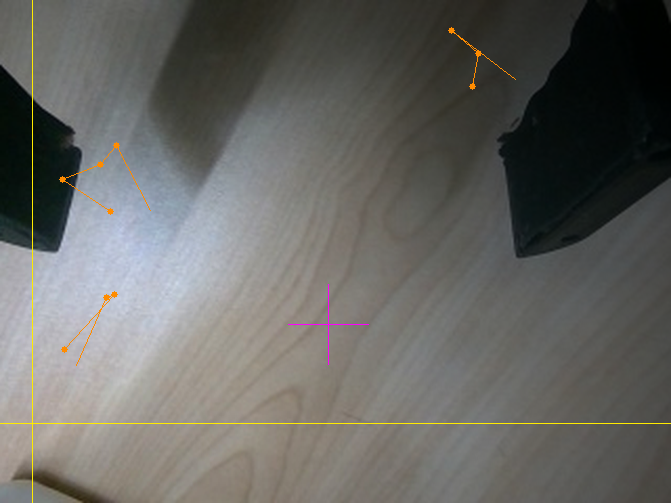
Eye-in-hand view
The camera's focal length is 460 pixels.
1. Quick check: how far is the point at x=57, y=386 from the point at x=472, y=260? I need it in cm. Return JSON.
{"estimate_cm": 13.1}
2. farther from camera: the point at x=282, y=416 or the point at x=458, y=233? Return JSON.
{"estimate": "point at x=282, y=416"}
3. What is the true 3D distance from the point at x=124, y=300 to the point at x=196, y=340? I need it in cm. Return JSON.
{"estimate_cm": 2.3}
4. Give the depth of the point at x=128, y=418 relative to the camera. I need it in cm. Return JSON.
{"estimate_cm": 14.3}
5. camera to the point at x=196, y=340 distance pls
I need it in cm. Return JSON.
{"estimate_cm": 13.2}
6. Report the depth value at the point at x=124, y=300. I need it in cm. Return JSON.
{"estimate_cm": 13.0}
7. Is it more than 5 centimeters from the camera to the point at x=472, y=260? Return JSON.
{"estimate": true}
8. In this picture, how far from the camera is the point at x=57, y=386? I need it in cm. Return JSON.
{"estimate_cm": 14.2}
